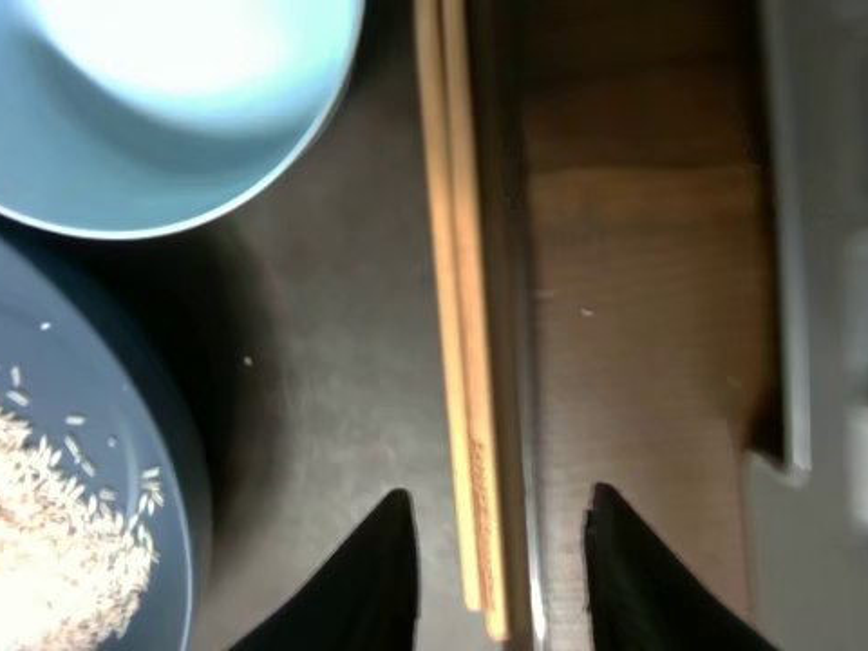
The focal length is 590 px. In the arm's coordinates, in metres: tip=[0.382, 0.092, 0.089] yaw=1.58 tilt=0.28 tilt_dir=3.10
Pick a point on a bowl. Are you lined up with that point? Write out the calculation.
Bowl: pixel (120, 111)
Going straight down, the gripper lands at: (487, 388)
Offset right in the image ≈ -0.106 m
Offset up in the image ≈ 0.084 m
Image right, in the arm's axes = (cos(yaw), sin(yaw)) = (cos(1.58), sin(1.58)) = (-0.009, 1.000)
Image up, in the arm's axes = (-sin(yaw), cos(yaw)) = (-1.000, -0.009)
Move = offset right × image right + offset up × image up = -0.106 × (-0.009, 1.000) + 0.084 × (-1.000, -0.009) = (-0.083, -0.107) m
Goal = tip + move = (0.382, 0.092) + (-0.083, -0.107) = (0.299, -0.015) m
Length of the move = √((-0.083)² + (-0.107)²) = 0.135 m
Lined up (within 0.02 m)? 0.135 ≥ 0.02, so no
